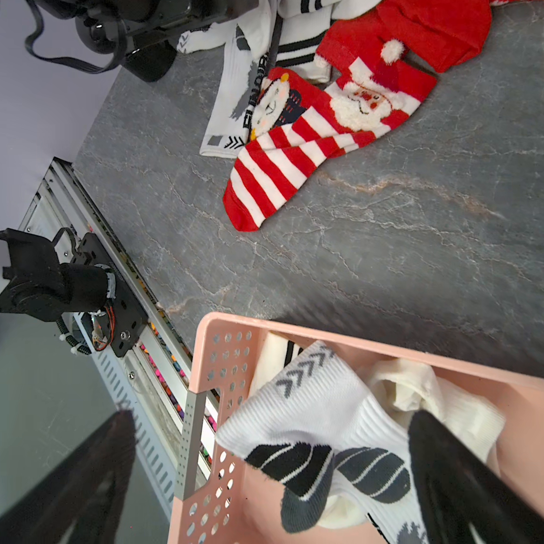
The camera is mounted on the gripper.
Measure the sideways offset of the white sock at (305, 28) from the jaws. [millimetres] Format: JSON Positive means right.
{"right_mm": 40}

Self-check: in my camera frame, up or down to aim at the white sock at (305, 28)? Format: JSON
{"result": "up"}

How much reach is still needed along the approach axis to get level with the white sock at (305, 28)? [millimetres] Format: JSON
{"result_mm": 369}

